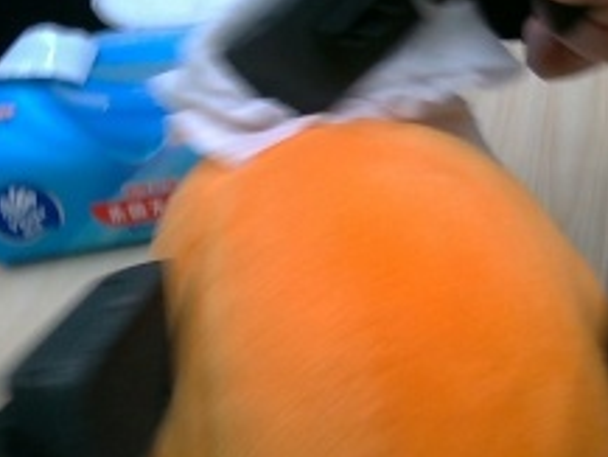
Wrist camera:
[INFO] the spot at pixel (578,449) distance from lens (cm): 7
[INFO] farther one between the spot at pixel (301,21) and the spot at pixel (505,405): spot at pixel (301,21)
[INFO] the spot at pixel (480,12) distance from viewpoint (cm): 14
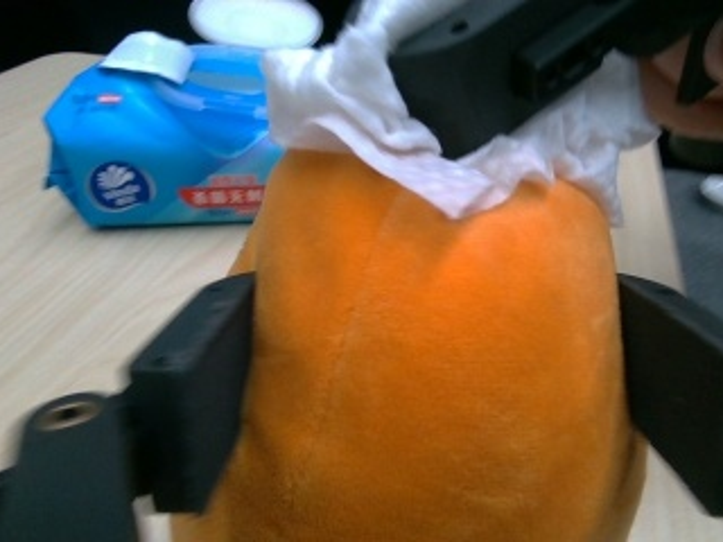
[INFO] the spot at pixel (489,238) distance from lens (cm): 7
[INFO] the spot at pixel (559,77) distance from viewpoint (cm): 8
